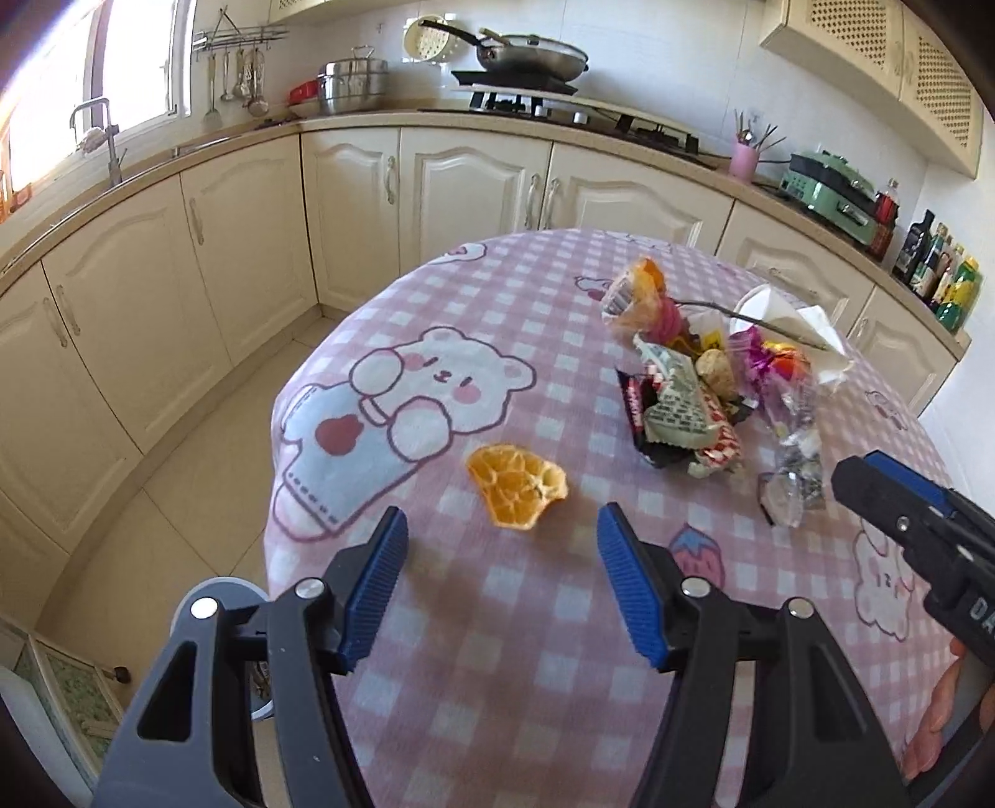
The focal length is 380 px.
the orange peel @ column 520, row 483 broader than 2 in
Nope.
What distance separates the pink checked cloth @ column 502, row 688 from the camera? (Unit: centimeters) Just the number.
9.4
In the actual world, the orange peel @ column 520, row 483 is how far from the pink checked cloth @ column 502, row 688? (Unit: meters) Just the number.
0.072
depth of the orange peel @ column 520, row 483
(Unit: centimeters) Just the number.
13.8
